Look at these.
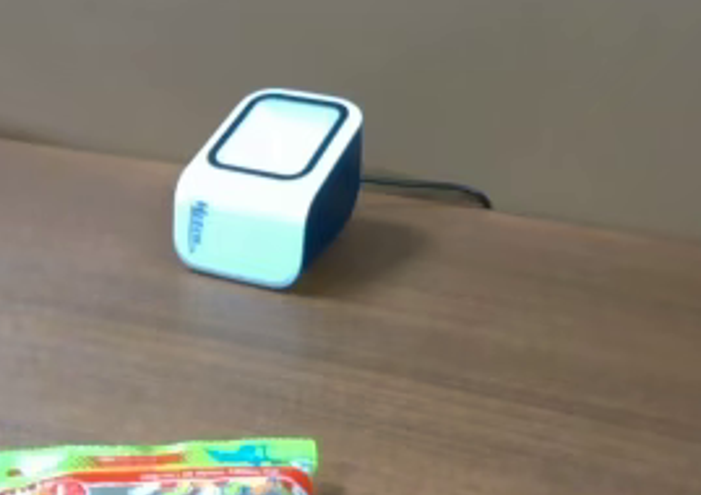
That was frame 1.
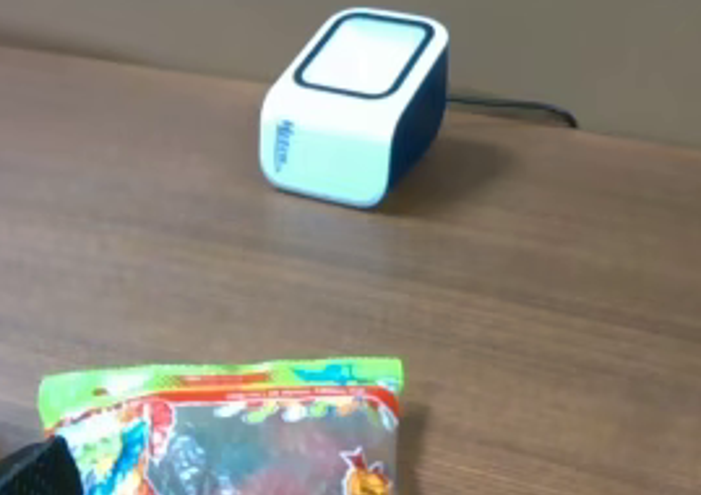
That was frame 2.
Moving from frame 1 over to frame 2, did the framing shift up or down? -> down
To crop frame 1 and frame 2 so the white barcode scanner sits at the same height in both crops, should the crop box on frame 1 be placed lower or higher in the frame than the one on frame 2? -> lower
